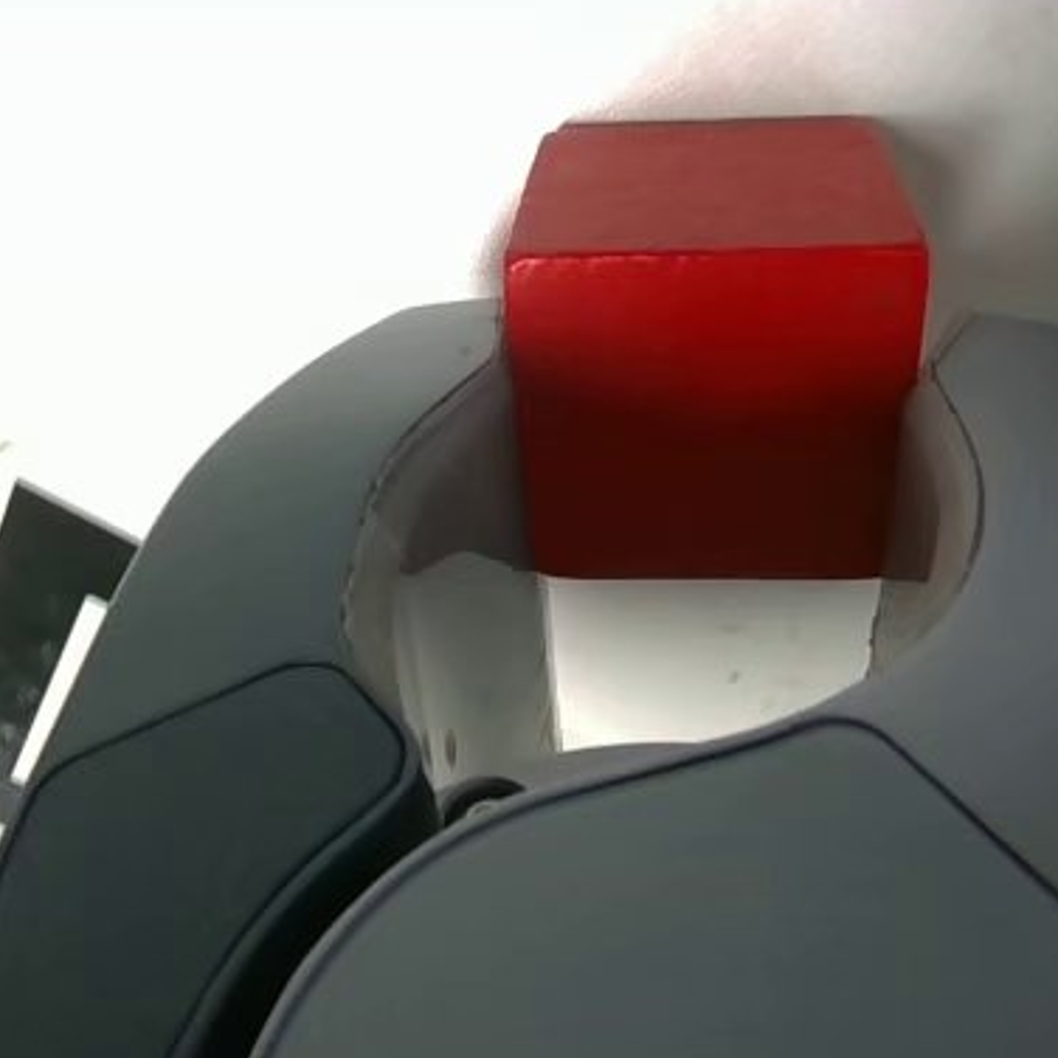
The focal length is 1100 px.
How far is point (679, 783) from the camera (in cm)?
6.2
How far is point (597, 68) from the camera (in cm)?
13.8
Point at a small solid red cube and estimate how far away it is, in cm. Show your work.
Location: (713, 279)
Edge pixels: (507, 347), (918, 347)
Span in the image = 918 - 507 = 411 px
Real span ≈ 3.9 cm
Distance from the camera = focal length * real span / span in the image = 1100 * 3.9 / 411 = 10.4 cm
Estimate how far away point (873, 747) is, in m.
0.06
